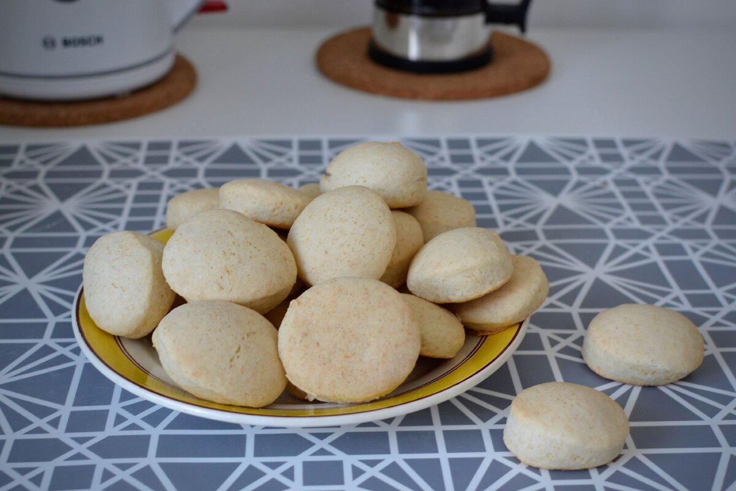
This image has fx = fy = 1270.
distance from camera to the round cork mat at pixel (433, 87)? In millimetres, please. 967 millimetres
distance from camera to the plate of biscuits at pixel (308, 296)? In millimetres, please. 563 millimetres
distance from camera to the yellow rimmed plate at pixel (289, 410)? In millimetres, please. 547 millimetres
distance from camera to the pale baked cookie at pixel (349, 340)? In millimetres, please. 550 millimetres
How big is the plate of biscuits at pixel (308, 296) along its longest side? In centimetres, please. 21.8 centimetres
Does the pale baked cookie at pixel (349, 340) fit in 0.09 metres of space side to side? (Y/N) Y
